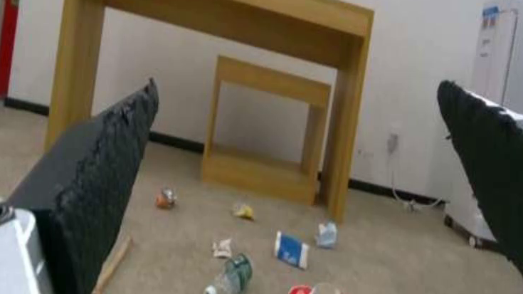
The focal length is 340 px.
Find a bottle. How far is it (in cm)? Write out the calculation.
Pixel: (232, 282)
Endpoints: (219, 274), (243, 292)
Size in pixels = sqrt((243 - 219)^2 + (292 - 274)^2) = 30 px
Real size: about 7.9 cm
Depth = focal length * real size / size in pixels = 340 * 7.9 / 30 = 89.5 cm
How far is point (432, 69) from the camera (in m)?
2.34
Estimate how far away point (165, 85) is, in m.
2.19
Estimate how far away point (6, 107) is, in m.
2.07
